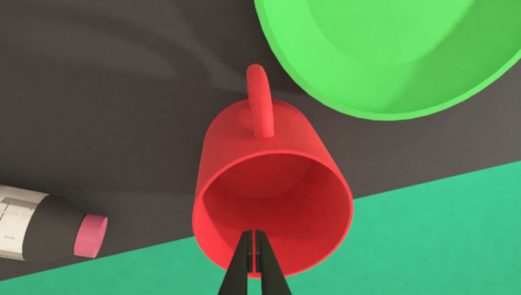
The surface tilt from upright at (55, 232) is 43°.
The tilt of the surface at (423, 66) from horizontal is 24°.
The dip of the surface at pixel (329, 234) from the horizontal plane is 90°.
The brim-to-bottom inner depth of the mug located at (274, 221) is 8 cm.
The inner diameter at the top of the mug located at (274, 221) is 9 cm.
